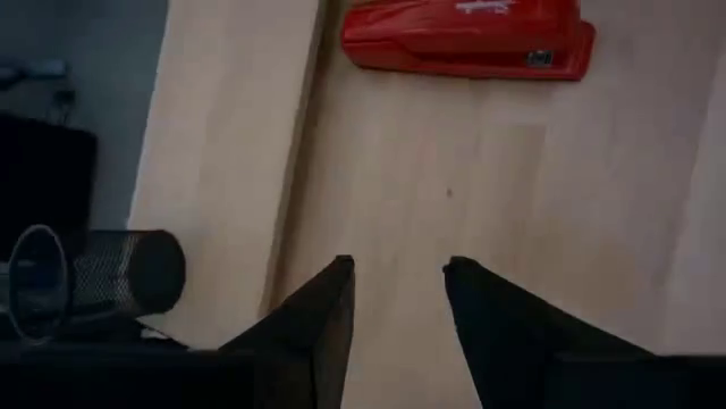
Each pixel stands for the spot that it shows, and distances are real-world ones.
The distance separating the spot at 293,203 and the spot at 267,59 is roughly 0.130 meters.
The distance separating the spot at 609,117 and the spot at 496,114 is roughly 0.073 meters.
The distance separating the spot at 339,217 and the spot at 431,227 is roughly 0.084 meters.
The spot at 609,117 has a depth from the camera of 0.242 meters.
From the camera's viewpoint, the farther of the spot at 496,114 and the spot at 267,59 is the spot at 267,59.
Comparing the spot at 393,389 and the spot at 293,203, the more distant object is the spot at 293,203.
